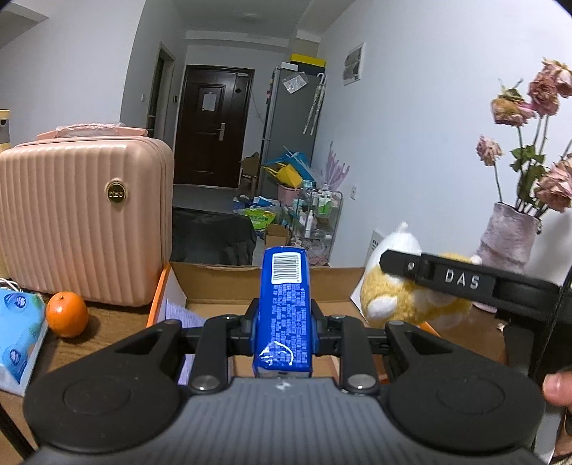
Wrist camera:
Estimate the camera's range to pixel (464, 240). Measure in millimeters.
roughly 809 millimeters
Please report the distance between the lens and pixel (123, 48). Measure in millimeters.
roughly 1631 millimeters
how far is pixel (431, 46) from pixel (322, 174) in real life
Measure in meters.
roughly 1.592 meters
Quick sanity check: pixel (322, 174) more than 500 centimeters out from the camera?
nope
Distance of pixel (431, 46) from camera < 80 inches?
yep
